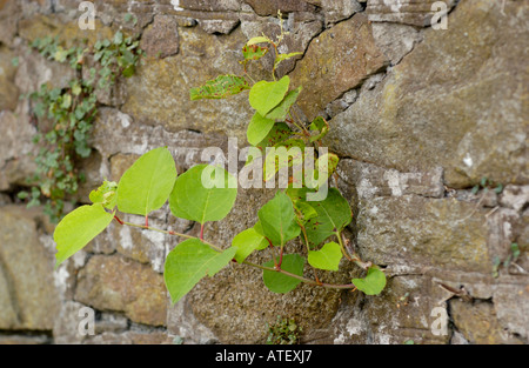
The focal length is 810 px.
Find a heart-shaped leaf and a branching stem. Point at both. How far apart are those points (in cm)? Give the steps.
Heart-shaped leaf: pixel (192, 266), depth ≈ 93.5 cm
Branching stem: pixel (246, 262), depth ≈ 98.6 cm
Difference across the image ≈ 6.1 cm
Depth difference = 98.6 − 93.5 = 5.1 cm
Total distance = √(difference across the image² + depth difference²) = √(6.1² + 5.1²) = 8.0 cm
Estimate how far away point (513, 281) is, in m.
0.898
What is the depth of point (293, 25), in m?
1.081
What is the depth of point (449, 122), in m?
0.934
